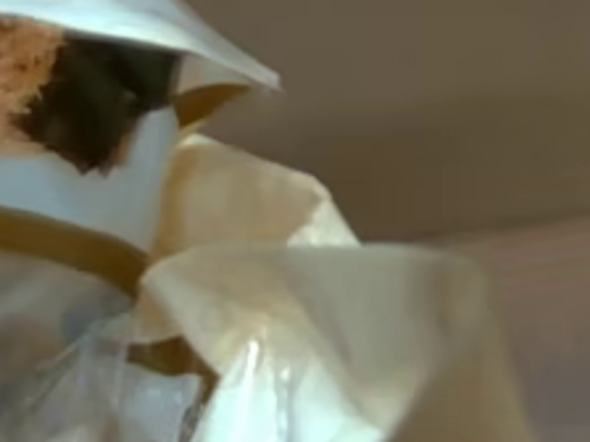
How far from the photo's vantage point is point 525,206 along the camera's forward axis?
0.49 meters

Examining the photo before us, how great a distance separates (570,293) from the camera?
45.7cm

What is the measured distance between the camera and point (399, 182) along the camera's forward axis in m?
0.47

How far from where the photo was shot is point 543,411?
0.42 meters

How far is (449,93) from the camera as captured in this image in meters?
0.43

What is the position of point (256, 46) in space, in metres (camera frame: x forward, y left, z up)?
(0.407, 0.018, 0.081)

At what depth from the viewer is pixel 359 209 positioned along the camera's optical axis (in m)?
0.49

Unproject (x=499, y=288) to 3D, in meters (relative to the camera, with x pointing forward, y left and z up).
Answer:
(0.470, -0.113, -0.038)

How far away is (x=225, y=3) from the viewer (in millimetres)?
389

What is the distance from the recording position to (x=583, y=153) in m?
0.46

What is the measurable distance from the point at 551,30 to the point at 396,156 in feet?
0.34

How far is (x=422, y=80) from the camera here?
421 millimetres

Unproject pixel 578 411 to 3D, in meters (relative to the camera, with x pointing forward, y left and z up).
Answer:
(0.413, -0.140, -0.094)
